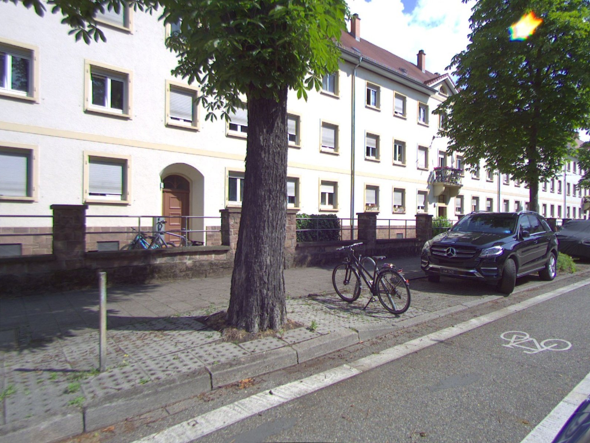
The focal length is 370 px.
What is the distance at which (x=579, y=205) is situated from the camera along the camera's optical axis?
4862 cm

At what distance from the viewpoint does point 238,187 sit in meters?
16.3

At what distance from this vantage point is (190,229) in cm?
874

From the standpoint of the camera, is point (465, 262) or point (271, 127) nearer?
point (271, 127)

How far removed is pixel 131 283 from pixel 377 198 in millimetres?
17121

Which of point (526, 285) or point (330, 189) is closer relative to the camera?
point (526, 285)

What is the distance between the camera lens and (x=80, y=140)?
12.4m

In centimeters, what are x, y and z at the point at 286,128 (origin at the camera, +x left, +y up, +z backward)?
(11, 113, -462)

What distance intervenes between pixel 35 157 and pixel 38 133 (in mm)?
752

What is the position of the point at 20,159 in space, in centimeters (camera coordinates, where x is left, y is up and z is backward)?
(853, 185, -1157)

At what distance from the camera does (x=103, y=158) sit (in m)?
13.0

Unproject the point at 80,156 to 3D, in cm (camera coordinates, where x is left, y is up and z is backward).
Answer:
(718, 209, -1241)

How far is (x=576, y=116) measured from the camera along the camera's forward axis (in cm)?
1145

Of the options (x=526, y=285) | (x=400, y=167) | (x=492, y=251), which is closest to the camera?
(x=492, y=251)

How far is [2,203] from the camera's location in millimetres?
11193

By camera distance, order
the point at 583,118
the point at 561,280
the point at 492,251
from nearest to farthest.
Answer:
1. the point at 492,251
2. the point at 561,280
3. the point at 583,118

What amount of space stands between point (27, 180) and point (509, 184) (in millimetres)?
36564

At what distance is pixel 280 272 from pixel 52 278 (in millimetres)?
4854

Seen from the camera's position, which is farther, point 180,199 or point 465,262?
point 180,199

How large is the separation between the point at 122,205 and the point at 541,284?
1314cm

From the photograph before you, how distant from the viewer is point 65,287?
22.9 ft

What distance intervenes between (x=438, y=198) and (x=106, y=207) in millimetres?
21849

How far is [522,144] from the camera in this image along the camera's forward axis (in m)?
11.8
